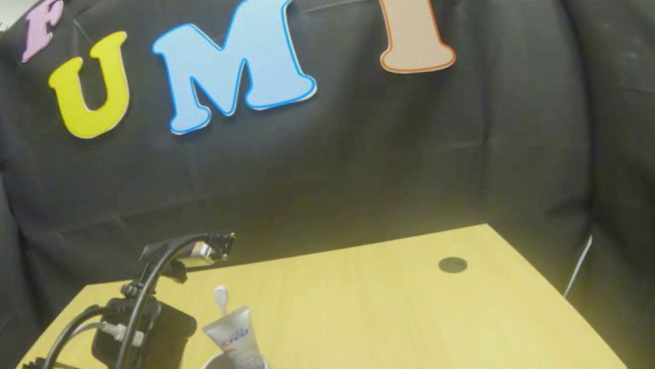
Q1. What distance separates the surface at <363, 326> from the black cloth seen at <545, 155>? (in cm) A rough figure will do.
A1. Around 54 cm

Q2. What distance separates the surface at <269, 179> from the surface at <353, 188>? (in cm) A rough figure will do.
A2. Around 18 cm

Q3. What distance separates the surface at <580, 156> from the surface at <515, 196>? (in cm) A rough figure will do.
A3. Around 20 cm

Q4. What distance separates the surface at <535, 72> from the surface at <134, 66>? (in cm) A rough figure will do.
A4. Around 92 cm

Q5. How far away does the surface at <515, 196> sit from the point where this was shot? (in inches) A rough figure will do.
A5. Around 24 in

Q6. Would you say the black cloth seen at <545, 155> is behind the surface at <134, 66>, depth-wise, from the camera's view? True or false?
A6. False

